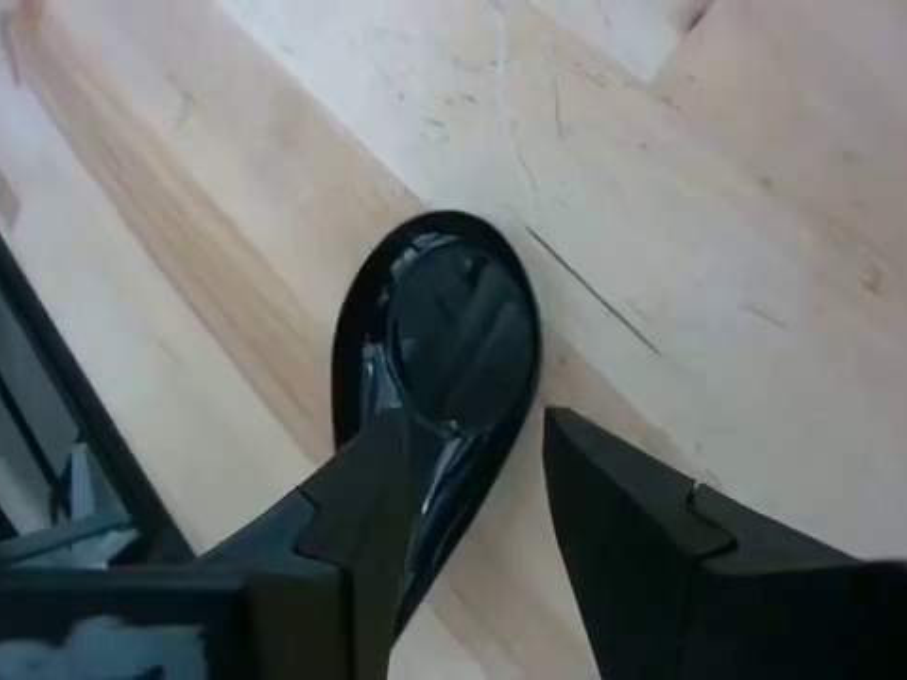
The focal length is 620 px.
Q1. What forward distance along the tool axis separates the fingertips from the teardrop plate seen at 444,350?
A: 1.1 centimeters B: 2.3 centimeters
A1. B

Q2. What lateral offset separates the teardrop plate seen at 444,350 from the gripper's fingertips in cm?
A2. 0.8 centimeters to the left

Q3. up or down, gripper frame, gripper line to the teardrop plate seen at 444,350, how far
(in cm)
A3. 0.8 centimeters up

